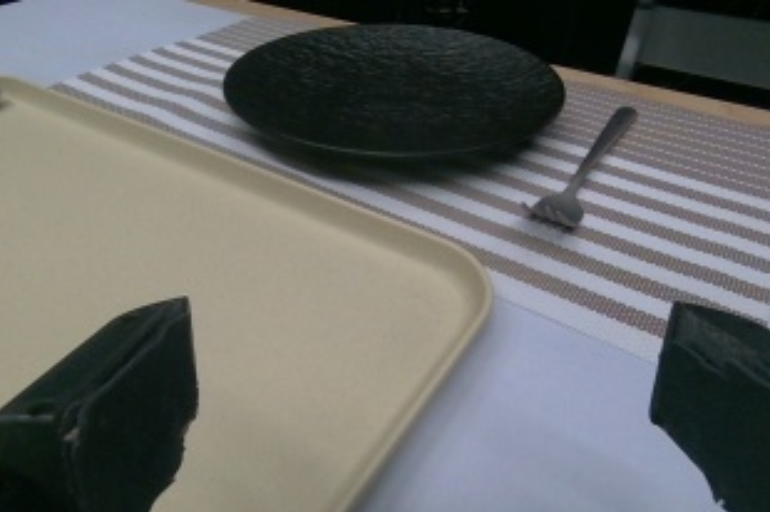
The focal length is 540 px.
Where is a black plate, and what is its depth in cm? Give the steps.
Pixel: (361, 90)
Endpoints: (224, 90), (562, 90)
Apparent size = 562 - 224 = 338 px
True size ~ 20.1 cm
Distance from the camera = focal length * true size / apparent size = 540 * 20.1 / 338 = 32.1 cm
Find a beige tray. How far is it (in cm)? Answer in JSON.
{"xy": [38, 217], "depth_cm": 25.6}
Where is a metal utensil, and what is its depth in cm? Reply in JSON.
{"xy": [557, 207], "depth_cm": 25.6}
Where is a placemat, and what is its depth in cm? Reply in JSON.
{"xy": [686, 195], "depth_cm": 28.2}
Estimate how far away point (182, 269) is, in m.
0.229
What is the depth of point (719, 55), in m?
1.394
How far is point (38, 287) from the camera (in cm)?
22.1
